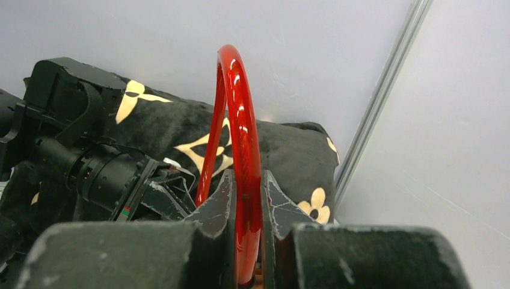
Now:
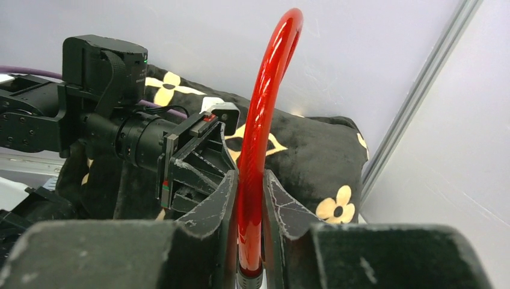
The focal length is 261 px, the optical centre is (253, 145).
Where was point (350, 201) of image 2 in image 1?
[325, 203]
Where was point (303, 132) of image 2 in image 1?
[274, 136]
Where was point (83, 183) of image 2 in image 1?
[32, 202]
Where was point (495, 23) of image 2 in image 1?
[439, 31]
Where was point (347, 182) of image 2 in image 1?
[320, 185]
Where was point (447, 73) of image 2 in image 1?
[404, 77]
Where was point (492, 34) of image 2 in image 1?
[438, 40]
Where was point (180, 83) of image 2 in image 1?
[145, 92]
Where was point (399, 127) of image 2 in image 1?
[365, 131]
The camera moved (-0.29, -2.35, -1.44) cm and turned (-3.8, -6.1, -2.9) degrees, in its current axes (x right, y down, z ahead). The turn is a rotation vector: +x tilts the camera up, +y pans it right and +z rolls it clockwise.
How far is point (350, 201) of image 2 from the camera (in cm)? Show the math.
In image 1: (325, 203)
Lens distortion: small
Corrected for the turn = (325, 203) rotated by (3.8, 6.1, 2.9) degrees = (352, 191)
Disparity in y = 191 - 201 = -10 px
Pixels from centre = 191 - 145 = 46 px
Depth = (focal length * move down - pixels from centre * move ahead) / disparity = (261 * (-2.35) - 46 * (-1.44)) / (-10) = (-613.35 - (-66.24)) / (-10) = -547.11 / (-10) = 54.7 cm
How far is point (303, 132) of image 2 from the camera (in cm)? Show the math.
In image 1: (274, 136)
Lens distortion: small
Corrected for the turn = (274, 136) rotated by (3.8, 6.1, 2.9) degrees = (303, 120)
Disparity in y = 120 - 132 = -12 px
Pixels from centre = 120 - 145 = -25 px
Depth = (focal length * move down - pixels from centre * move ahead) / disparity = (261 * (-2.35) - (-25) * (-1.44)) / (-12) = (-613.35 - 36) / (-12) = -649.35 / (-12) = 54.1 cm
